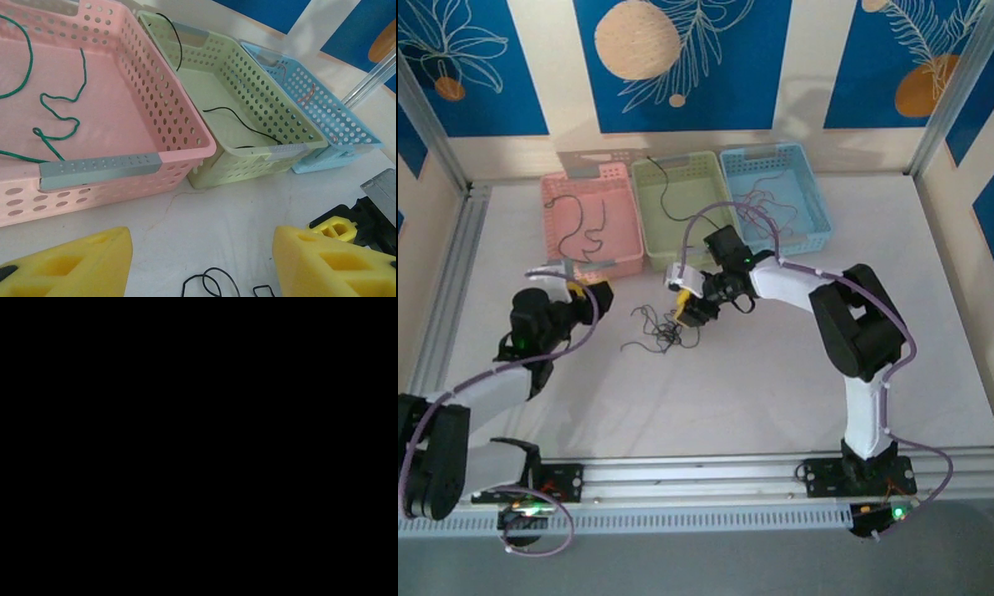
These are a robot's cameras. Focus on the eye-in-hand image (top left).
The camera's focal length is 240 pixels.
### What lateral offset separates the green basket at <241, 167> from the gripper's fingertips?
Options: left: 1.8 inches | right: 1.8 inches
right: 1.8 inches

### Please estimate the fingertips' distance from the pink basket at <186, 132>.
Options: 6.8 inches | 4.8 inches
6.8 inches

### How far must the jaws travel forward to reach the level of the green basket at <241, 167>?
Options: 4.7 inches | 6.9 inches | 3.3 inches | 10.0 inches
6.9 inches

